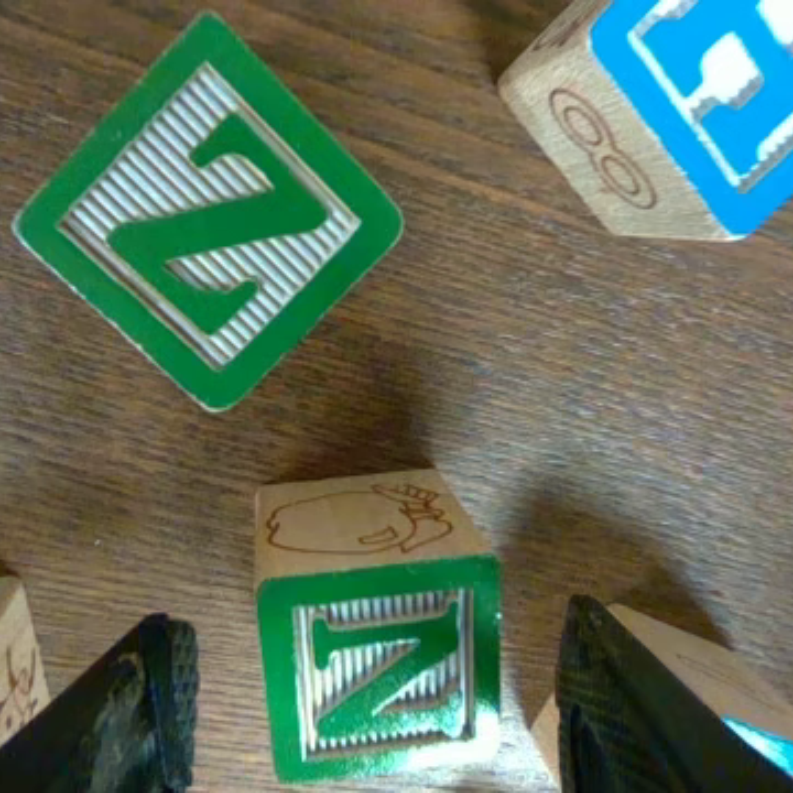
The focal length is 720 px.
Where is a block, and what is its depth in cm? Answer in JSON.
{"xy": [377, 587], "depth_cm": 8.5}
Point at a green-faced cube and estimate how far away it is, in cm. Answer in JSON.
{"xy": [210, 221], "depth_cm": 7.4}
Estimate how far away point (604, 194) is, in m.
0.100
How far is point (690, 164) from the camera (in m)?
0.079
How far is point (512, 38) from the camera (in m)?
0.102
